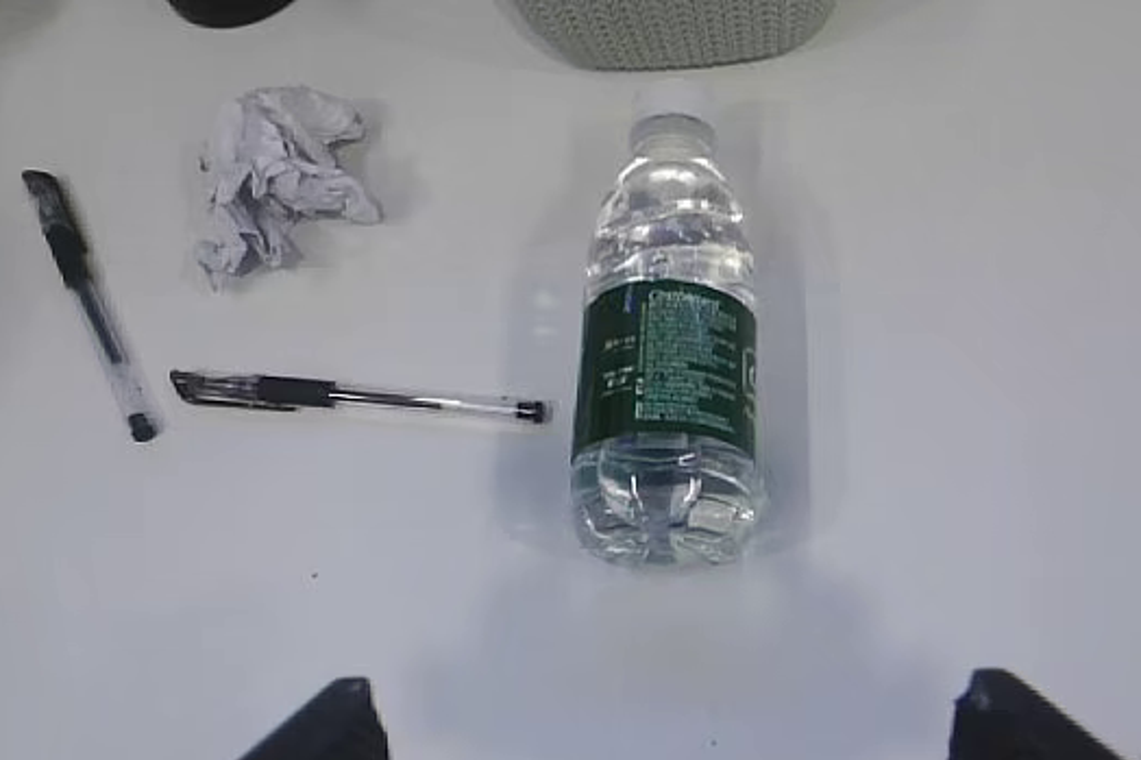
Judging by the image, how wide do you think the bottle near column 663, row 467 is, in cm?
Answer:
5.6 cm
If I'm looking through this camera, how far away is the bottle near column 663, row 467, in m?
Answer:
0.325 m
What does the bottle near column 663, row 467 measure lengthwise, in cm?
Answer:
17.5 cm
